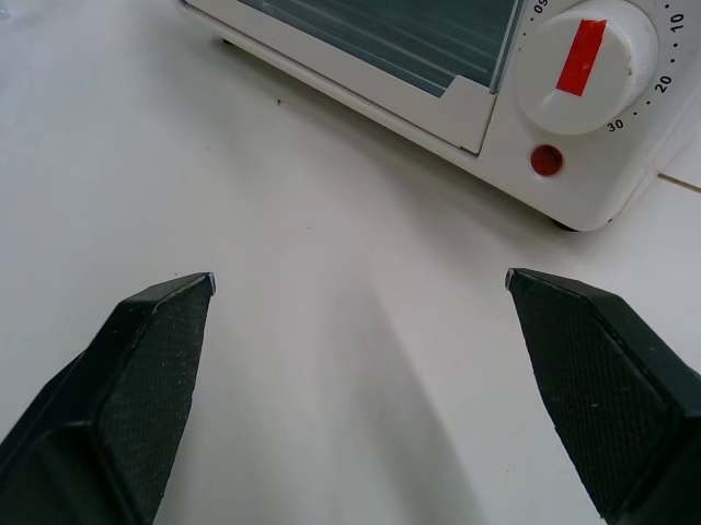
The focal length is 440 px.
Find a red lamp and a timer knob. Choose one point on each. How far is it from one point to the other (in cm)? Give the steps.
Red lamp: at (546, 161), depth ≈ 16.4 cm
Timer knob: at (583, 56), depth ≈ 13.1 cm
Difference in the image plane ≈ 2.5 cm
Depth difference = 16.4 - 13.1 = 3.3 cm
Total distance = √(difference in the image plane² + depth difference²) = √(2.5² + 3.3²) = 4.1 cm
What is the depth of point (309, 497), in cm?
12.2
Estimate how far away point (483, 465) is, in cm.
12.5
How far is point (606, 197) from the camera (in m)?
0.160
